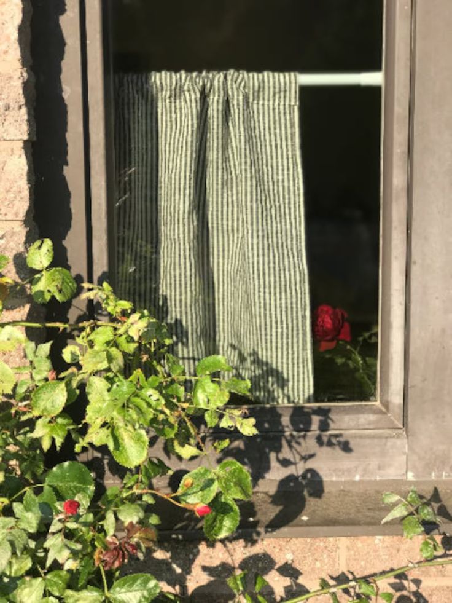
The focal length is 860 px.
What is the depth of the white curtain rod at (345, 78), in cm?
250.0
